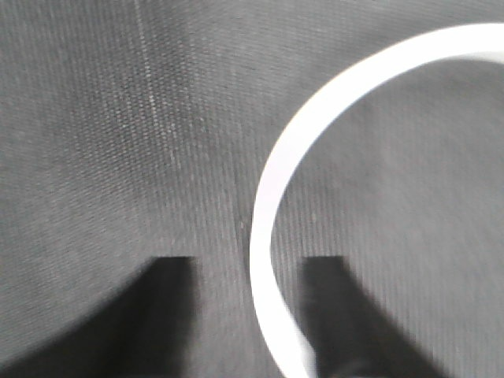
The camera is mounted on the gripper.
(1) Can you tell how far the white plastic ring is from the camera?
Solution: I'd say 14.5 centimeters.
